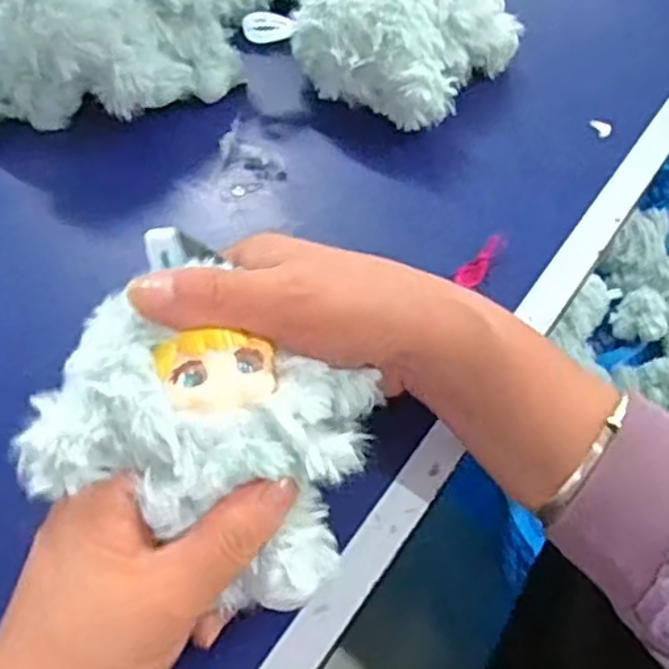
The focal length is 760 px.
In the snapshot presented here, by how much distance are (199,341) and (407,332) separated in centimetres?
8.0

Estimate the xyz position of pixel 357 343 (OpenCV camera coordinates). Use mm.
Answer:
(9, 3, 298)

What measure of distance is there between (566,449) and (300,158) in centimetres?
23.1

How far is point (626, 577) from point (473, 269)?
169 mm

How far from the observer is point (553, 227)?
416 mm

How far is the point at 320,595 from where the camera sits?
1.074 feet

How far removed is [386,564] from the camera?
33.3 centimetres

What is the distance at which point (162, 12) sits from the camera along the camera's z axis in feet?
1.387

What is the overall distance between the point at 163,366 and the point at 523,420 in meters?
0.147

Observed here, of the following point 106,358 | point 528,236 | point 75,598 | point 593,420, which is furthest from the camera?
point 528,236

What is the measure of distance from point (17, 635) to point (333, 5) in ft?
1.126

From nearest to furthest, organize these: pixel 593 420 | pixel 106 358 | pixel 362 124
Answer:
pixel 106 358
pixel 593 420
pixel 362 124

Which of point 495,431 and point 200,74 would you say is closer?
point 495,431

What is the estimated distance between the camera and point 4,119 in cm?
45.1

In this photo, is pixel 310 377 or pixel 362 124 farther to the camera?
pixel 362 124

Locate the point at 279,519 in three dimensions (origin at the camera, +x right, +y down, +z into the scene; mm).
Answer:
(-20, 68, 284)

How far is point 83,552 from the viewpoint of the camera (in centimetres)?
26.3

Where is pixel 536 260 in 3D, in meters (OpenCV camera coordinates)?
(0.110, -0.040, 0.410)

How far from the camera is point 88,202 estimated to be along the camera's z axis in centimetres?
42.9

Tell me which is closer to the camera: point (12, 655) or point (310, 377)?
point (12, 655)

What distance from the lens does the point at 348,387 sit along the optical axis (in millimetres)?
311

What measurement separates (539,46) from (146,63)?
0.248m

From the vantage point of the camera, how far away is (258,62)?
18.90 inches
